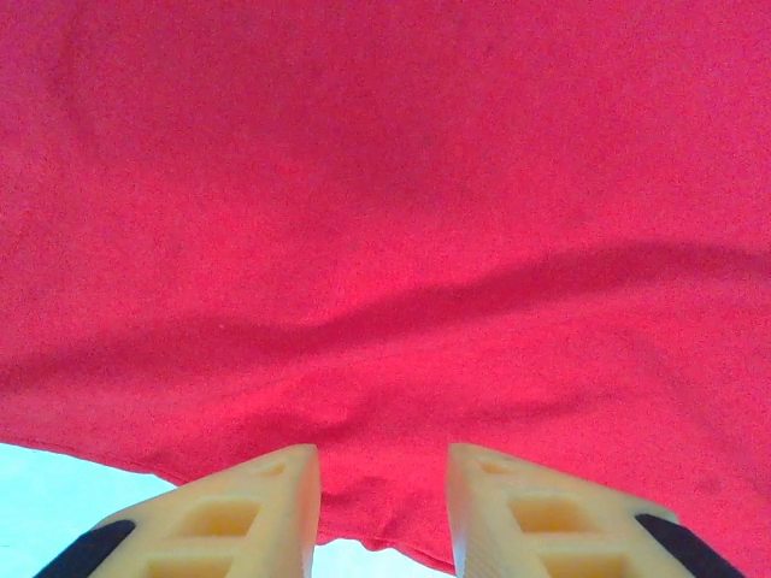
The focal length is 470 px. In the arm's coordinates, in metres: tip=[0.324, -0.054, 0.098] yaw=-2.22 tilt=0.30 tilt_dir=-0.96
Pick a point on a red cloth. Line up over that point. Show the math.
Red cloth: at (386, 181)
Where the gripper would land: (360, 354)
Error right in the image: about 0.009 m
Error up in the image: about 0.059 m
Image right, in the arm's axes = (cos(yaw), sin(yaw)) = (cos(-2.22), sin(-2.22)) = (-0.605, -0.797)
Image up, in the arm's axes = (-sin(yaw), cos(yaw)) = (0.797, -0.605)
Move = error right * image right + error up * image up = 0.009 * (-0.605, -0.797) + 0.059 * (0.797, -0.605) = (0.042, -0.043) m
Target = tip + move = (0.324, -0.054) + (0.042, -0.043) = (0.366, -0.097) m
Distance to move = sqrt(0.042^2 + (-0.043)^2) = 0.060 m
Lined up before the move (within 0.02 m)? 0.060 >= 0.02, so no
